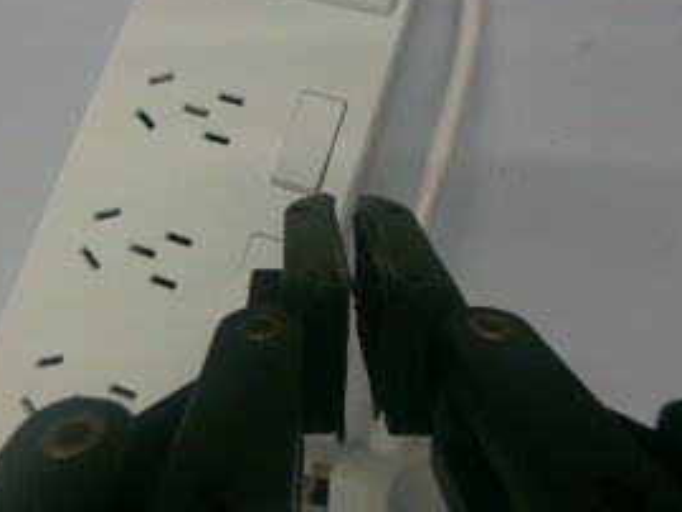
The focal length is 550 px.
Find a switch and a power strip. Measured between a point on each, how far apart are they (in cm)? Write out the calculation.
Switch: at (302, 163), depth ≈ 15.4 cm
Power strip: at (226, 128), depth ≈ 16.1 cm
Offset in the image plane ≈ 2.5 cm
Depth offset = 16.1 - 15.4 = 0.7 cm
Straight-line distance = √(offset in the image plane² + depth offset²) = √(2.5² + 0.7²) = 2.6 cm
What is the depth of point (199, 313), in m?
0.15
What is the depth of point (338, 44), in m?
0.16
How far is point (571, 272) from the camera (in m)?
0.17
